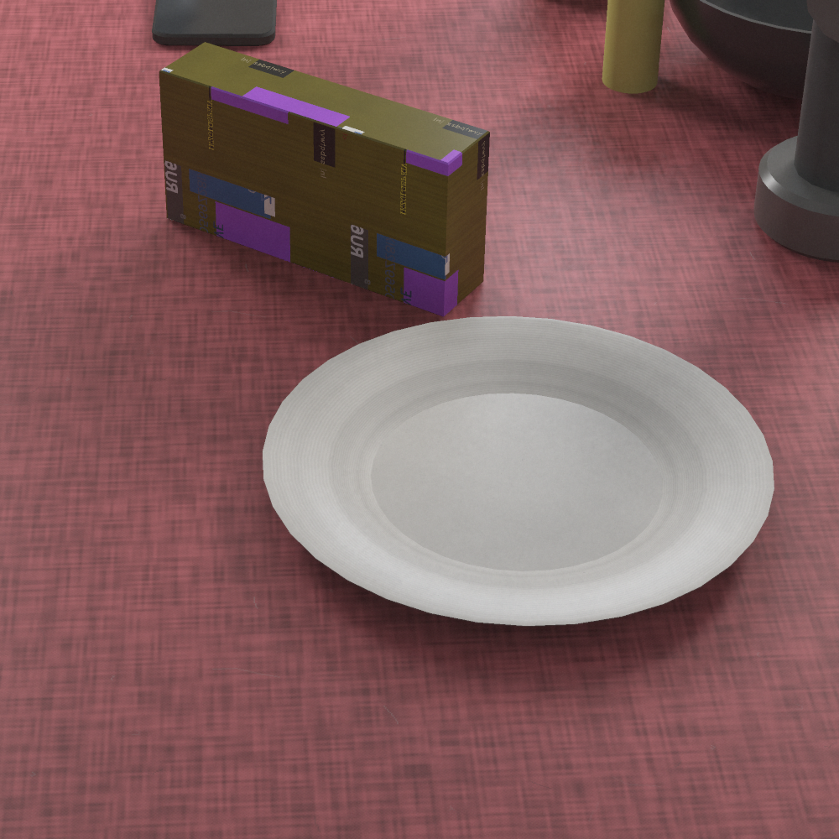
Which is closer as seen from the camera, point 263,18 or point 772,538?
point 772,538

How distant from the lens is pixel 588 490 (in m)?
1.048

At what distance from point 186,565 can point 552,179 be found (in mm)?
393

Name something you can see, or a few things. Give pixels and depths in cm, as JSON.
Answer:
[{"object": "plate", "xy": [518, 471], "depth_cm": 105.9}]

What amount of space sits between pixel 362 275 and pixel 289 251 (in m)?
0.047

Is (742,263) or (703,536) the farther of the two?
(742,263)

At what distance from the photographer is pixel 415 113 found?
3.797 feet

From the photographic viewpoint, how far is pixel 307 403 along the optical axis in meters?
1.081

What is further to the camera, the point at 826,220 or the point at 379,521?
the point at 826,220

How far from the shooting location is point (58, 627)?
3.180 feet

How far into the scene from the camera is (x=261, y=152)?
46.48 inches

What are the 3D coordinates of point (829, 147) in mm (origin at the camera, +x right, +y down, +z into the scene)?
(219, -146, 1202)

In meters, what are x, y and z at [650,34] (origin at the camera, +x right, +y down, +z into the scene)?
(0.139, -0.232, 1.355)

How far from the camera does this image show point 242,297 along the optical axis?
1182 mm

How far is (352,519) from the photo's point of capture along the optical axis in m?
1.017

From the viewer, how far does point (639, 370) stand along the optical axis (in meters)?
1.112

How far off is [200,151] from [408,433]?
225mm

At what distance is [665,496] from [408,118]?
0.250m
